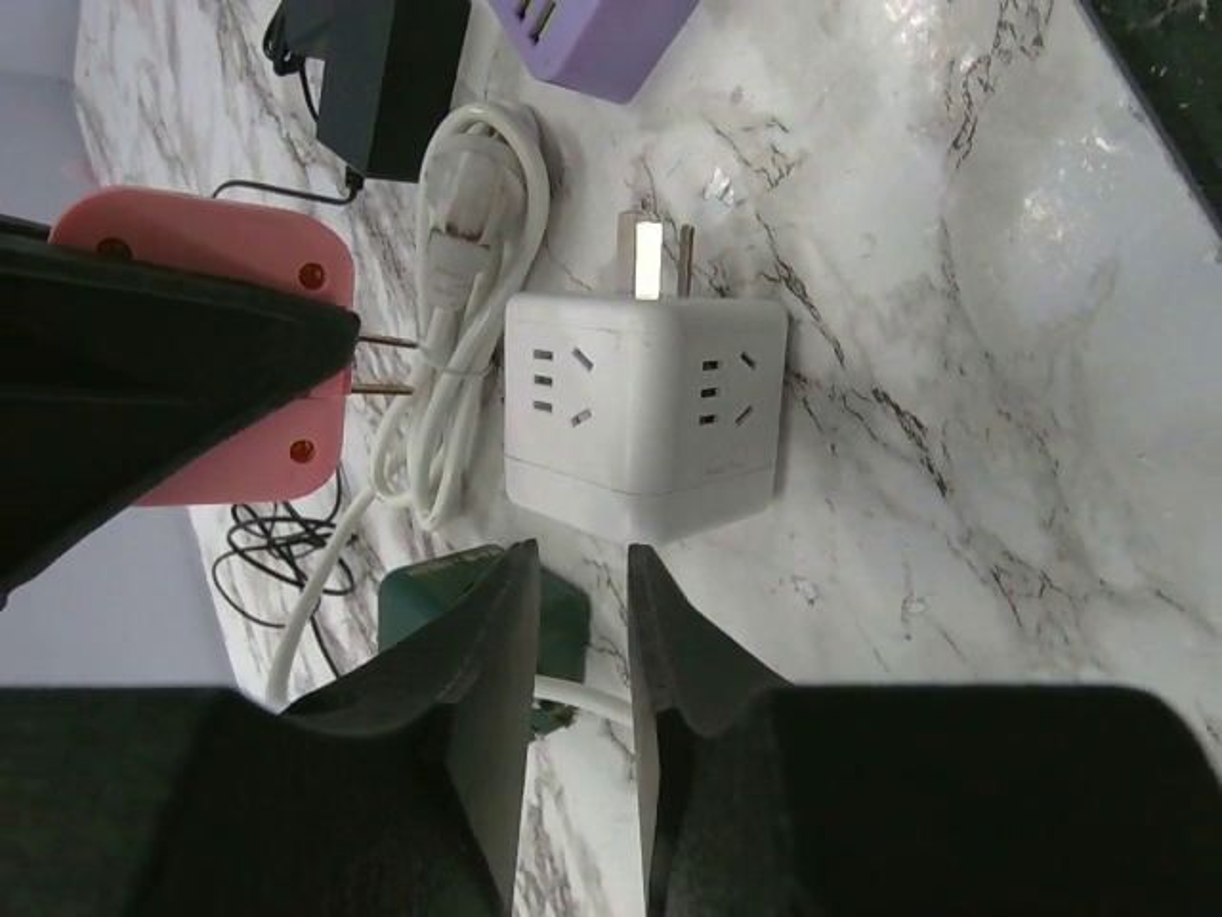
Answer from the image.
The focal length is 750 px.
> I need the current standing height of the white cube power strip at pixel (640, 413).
58 mm.
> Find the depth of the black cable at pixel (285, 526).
491 mm.
